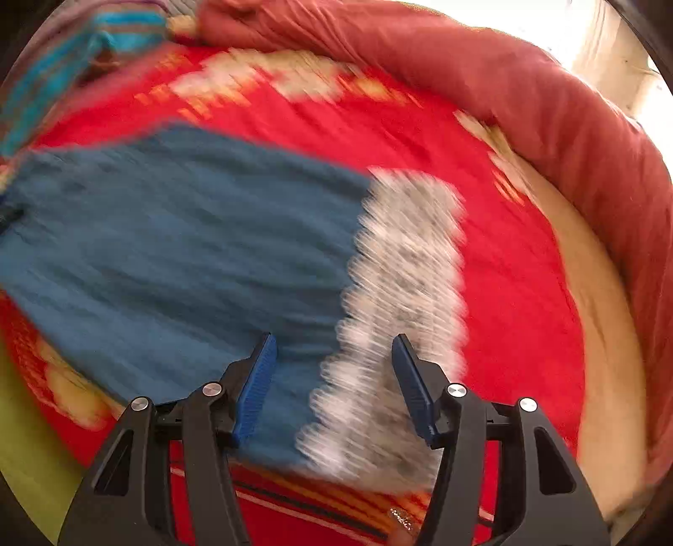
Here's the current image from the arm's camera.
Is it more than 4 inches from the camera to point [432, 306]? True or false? true
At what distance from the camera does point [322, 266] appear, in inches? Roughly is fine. 5
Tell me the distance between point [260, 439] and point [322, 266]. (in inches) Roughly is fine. 4
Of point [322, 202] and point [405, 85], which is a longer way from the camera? point [405, 85]
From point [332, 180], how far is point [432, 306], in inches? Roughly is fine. 4
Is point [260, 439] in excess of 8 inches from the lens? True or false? false
